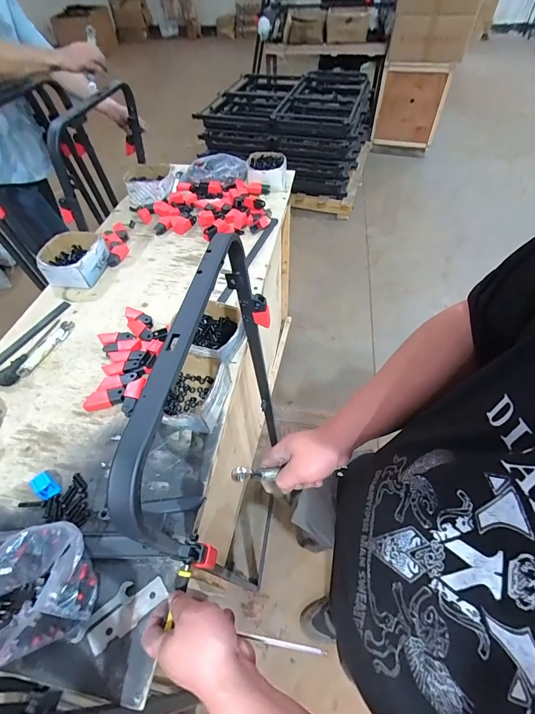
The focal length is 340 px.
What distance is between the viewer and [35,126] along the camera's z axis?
1.617 metres

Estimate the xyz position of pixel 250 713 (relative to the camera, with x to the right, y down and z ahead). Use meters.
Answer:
(-0.014, 0.302, 0.286)

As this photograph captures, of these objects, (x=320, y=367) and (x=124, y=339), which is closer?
(x=124, y=339)

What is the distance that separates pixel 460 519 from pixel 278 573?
1.114m

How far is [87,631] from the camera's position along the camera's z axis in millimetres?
501

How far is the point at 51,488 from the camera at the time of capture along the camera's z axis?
61.9 centimetres

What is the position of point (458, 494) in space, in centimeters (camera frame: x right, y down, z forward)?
(14.1, 10.1, 24.8)

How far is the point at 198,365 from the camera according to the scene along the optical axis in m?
0.760

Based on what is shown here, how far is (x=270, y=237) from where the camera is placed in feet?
3.874

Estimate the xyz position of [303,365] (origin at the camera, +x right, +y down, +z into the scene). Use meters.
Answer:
(0.192, 0.045, 1.819)

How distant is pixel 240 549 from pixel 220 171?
5.182 ft

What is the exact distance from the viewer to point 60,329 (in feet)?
2.943

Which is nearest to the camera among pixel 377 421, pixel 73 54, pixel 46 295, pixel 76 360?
pixel 377 421

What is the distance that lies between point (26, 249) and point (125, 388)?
1.039 metres

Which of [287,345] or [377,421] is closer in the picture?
[377,421]

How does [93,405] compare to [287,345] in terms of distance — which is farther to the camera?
[287,345]

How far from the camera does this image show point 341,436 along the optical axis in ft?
1.434

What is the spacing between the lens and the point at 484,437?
0.244 m

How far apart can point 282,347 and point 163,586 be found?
129.8cm

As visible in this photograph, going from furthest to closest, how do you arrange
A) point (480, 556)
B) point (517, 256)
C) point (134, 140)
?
point (134, 140), point (517, 256), point (480, 556)

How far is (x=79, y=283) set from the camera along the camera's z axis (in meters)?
1.022

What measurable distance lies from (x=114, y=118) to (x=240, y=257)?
63.14 inches

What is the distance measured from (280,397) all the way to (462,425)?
4.658 feet
